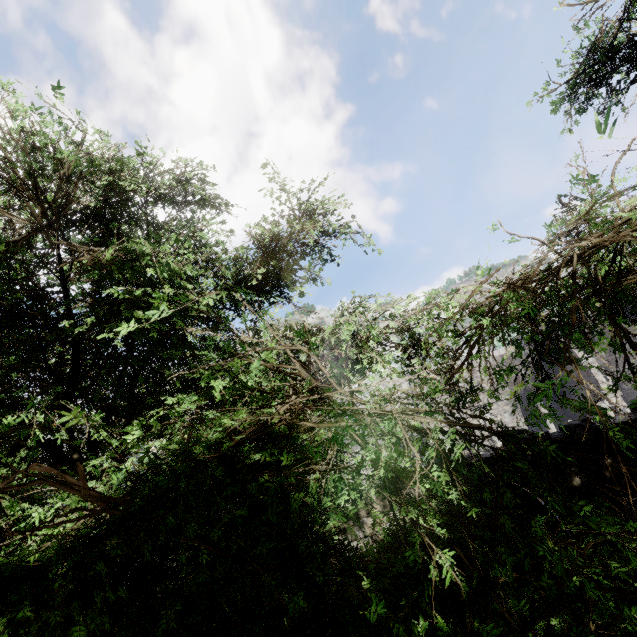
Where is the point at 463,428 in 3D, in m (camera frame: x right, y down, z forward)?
(0.97, 0.74, 2.13)

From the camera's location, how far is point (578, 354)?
20.0 m

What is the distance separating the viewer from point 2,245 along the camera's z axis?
291cm

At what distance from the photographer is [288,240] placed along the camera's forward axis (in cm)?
537

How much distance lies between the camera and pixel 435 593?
2674mm

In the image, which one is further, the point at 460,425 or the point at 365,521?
the point at 365,521

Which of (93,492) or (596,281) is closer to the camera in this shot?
(93,492)

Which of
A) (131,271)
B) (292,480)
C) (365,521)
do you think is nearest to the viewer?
(292,480)

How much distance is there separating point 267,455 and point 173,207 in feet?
19.3

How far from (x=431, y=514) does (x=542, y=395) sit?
1.27 m

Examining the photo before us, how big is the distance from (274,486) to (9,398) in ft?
15.3

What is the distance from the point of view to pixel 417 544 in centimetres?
180

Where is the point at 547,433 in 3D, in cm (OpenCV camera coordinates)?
(476, 238, 661)

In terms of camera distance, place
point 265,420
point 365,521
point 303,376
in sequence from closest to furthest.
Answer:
point 265,420, point 303,376, point 365,521

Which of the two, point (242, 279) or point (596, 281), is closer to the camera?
point (596, 281)

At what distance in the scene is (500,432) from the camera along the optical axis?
1939 mm

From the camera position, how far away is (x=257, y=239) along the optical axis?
4879mm

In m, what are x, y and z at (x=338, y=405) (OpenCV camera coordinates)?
(0.17, 0.72, 2.64)

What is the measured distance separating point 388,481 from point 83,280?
3.82 meters

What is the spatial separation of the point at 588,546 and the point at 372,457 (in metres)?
1.63

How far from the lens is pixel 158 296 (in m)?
2.30

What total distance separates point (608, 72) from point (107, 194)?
673 centimetres

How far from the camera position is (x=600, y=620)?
219cm
